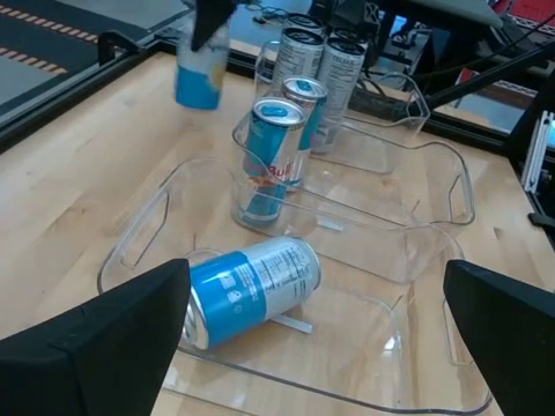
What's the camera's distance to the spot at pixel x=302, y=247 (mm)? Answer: 331
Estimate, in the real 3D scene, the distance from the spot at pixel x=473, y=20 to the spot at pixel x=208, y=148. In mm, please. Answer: 1147
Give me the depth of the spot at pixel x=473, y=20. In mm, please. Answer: 1216
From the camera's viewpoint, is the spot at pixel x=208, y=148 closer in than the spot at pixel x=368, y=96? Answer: yes
